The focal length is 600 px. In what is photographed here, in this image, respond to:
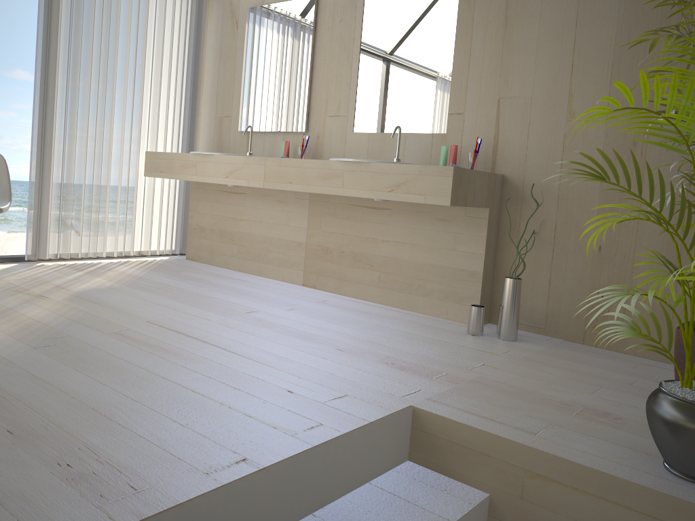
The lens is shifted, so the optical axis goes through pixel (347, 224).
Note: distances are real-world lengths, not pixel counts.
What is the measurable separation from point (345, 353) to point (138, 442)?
1029mm

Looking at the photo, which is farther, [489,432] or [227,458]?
[489,432]

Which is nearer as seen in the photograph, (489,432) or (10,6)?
(489,432)

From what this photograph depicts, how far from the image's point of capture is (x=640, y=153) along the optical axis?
2678mm

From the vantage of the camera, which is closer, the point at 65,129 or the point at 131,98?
the point at 65,129

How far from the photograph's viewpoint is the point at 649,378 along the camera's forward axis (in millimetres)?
2348

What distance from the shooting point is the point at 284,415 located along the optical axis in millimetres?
1663

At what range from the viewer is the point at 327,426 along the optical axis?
161cm

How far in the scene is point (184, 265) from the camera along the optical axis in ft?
13.8

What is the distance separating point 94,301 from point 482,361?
1.82m

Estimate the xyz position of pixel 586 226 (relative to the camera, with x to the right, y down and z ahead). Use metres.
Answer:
(1.12, 0.01, 2.82)

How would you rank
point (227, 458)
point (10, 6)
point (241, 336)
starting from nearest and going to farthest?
point (227, 458)
point (241, 336)
point (10, 6)

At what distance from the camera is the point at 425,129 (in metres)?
3.38

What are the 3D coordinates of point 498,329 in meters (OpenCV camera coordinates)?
(0.70, 0.49, 2.80)

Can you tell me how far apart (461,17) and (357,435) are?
2.41 meters

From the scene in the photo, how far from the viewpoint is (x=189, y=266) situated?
4172mm

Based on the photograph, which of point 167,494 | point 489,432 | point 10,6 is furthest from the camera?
point 10,6

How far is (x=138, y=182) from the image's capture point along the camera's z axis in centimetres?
426

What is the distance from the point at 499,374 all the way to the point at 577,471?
0.72 meters

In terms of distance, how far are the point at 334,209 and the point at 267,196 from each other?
0.59 m

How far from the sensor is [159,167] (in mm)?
4061

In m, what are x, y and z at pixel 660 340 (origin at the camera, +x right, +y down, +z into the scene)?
(0.82, 0.31, 1.58)

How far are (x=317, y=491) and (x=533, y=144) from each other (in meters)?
2.08
